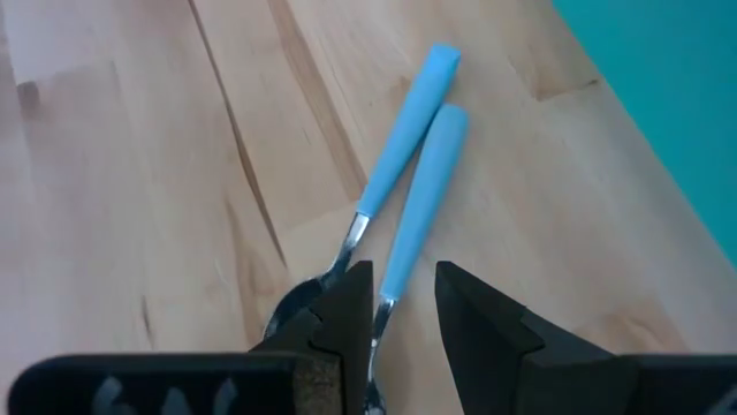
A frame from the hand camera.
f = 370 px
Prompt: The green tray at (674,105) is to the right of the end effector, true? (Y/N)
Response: Y

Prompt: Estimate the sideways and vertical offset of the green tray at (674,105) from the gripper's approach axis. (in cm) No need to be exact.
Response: 11 right and 4 up

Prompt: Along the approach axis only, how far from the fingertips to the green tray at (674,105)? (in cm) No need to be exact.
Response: 6

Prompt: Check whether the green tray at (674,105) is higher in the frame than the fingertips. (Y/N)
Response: Y

